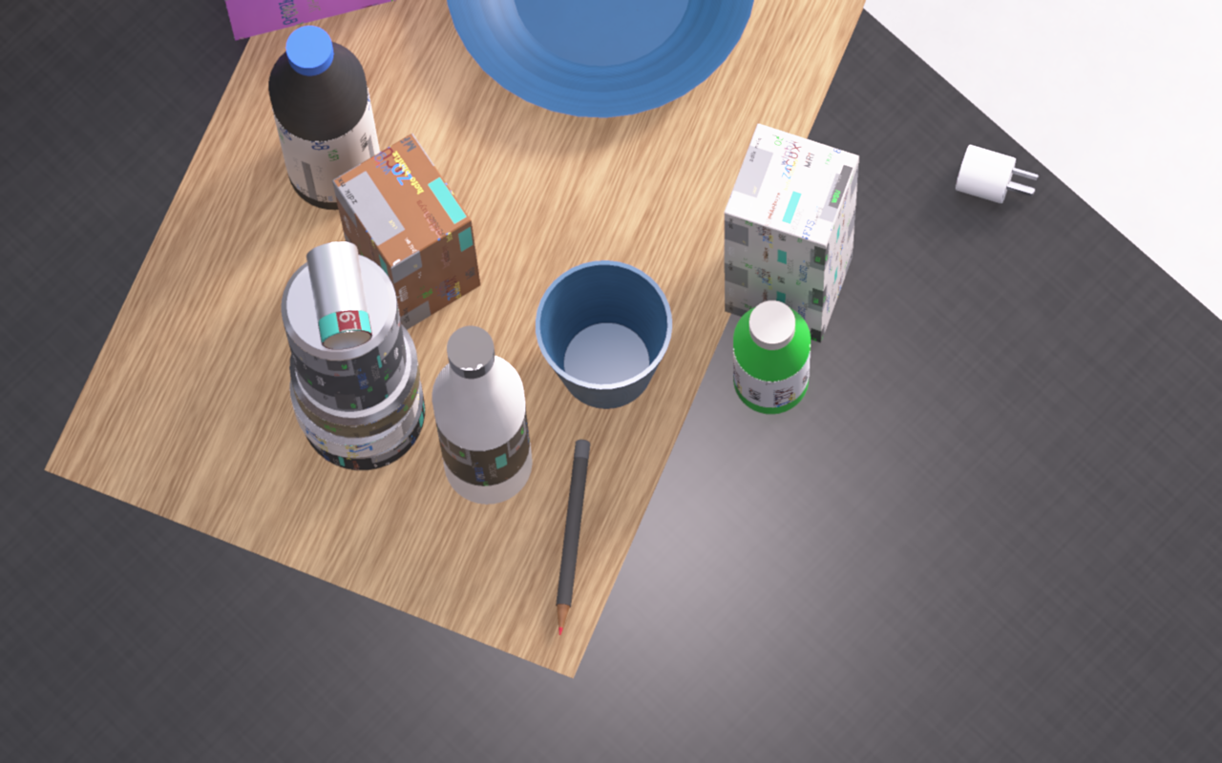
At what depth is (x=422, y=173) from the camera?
10.336 ft

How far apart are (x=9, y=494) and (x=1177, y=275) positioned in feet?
4.403

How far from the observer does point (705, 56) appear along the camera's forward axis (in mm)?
3290

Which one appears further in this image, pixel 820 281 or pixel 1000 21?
pixel 1000 21

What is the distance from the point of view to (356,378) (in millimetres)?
3053

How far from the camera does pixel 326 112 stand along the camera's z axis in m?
3.130

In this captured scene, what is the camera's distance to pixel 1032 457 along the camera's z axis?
10.519ft

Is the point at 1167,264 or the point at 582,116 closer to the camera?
the point at 582,116

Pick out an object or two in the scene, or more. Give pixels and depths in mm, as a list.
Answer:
- bottle [321, 113]: 3130 mm
- box [410, 228]: 3138 mm

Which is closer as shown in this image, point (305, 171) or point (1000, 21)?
point (305, 171)

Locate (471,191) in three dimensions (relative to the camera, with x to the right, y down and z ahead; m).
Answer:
(-0.097, -0.132, 3.280)

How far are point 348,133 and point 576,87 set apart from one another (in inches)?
7.93

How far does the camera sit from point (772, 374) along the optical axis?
3145 mm

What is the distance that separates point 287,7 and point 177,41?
0.088 metres

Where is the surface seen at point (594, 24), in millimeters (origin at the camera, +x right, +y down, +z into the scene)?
(-12, -251, 3315)

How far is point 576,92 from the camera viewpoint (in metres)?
3.287

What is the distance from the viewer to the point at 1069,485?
3.199m

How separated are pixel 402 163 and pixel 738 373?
0.266 metres
